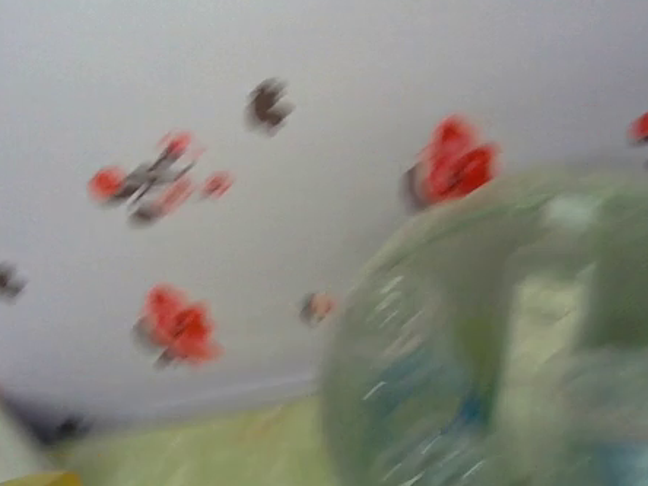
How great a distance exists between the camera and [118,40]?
0.444 metres

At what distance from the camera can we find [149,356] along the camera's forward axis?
0.651m

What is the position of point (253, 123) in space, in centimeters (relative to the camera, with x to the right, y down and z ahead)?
(-5.8, -9.9, 48.2)

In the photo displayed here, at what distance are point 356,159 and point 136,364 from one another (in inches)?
14.11

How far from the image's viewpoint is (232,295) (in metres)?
0.596

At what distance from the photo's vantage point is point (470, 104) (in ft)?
1.539

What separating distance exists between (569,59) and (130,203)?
39.6cm

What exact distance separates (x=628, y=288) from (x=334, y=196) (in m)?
0.260

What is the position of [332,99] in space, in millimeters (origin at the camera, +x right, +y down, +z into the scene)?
(7, -116, 469)

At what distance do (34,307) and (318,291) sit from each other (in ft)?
0.977

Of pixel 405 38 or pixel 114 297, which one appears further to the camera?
pixel 114 297

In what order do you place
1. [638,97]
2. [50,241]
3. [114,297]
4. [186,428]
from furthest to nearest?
[186,428], [114,297], [50,241], [638,97]

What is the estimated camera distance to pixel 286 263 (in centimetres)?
57.0

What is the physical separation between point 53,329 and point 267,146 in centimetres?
32.8

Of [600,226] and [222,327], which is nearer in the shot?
[600,226]

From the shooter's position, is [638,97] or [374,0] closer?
[374,0]

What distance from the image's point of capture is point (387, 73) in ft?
1.493

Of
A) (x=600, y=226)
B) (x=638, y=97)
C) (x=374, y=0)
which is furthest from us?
(x=638, y=97)

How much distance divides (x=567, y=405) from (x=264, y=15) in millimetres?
338

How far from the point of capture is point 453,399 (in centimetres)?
35.1

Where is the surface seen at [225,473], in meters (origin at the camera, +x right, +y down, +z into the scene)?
(-0.104, 0.244, 0.595)

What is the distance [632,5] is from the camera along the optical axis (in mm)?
420

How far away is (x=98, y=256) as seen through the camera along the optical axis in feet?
1.858
